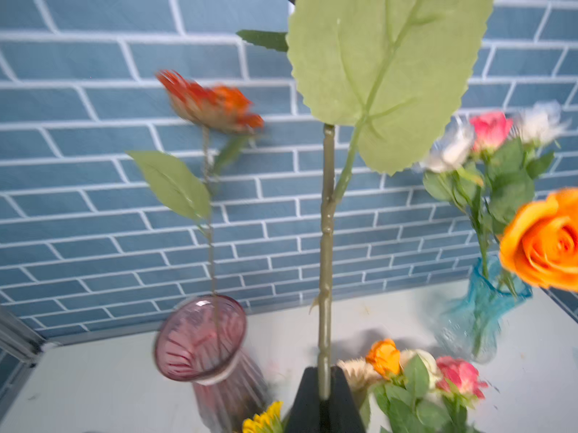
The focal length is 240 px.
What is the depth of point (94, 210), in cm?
37.4
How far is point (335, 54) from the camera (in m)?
0.072
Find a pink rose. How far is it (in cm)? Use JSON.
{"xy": [492, 125], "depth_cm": 36.7}
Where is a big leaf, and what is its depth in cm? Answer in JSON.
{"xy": [382, 57], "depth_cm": 7.2}
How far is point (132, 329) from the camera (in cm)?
51.4
